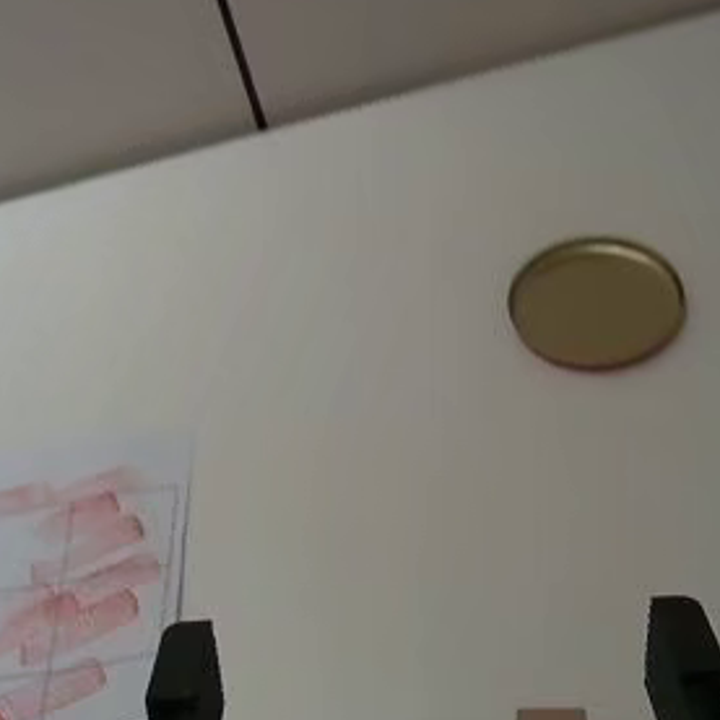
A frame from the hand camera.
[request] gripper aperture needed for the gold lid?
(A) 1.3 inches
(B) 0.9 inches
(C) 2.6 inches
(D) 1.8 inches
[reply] (C) 2.6 inches
